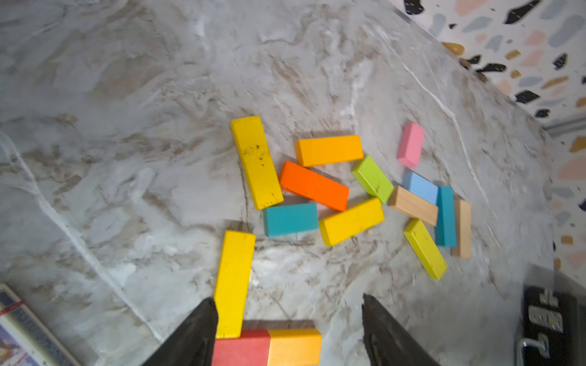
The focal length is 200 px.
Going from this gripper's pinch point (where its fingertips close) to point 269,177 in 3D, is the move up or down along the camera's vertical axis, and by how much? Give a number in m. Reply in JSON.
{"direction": "up", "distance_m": 0.063}

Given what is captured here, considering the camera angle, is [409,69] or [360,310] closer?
[360,310]

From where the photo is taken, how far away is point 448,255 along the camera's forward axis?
346 mm

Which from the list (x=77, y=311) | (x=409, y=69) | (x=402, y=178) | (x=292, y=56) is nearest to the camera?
(x=77, y=311)

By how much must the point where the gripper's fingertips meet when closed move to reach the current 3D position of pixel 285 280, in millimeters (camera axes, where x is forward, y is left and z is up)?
(138, 5, -45)

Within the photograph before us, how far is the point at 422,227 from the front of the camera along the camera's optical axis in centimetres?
30.6

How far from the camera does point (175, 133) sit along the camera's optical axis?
0.669ft

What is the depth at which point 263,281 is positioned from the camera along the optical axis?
0.733ft

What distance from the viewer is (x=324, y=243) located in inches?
9.93

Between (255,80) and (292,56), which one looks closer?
(255,80)

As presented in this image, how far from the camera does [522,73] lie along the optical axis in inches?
17.28

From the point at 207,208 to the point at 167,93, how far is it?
0.11 meters

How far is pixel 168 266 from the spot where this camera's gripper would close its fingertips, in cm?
14.9

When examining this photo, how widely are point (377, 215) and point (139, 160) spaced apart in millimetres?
275

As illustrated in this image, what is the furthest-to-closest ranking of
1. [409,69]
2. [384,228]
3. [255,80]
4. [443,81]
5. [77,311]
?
[443,81] → [409,69] → [384,228] → [255,80] → [77,311]

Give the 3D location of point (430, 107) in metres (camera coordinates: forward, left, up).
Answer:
(0.364, -0.251, 0.138)

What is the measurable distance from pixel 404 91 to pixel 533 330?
1.588 feet

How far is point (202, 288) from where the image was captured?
0.20 m

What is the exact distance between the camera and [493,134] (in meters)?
0.44

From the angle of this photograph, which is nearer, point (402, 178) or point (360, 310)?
point (360, 310)

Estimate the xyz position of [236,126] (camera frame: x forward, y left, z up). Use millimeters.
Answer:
(214, 55, 63)

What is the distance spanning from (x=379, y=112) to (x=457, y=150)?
194 mm

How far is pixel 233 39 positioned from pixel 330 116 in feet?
0.47

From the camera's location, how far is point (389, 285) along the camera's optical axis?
29.1 cm

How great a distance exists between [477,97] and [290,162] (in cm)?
46.0

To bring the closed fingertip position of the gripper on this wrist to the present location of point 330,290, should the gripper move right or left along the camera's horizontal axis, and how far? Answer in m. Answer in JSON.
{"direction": "right", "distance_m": 0.051}

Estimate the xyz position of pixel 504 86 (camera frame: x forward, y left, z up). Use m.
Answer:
(0.471, -0.492, 0.224)
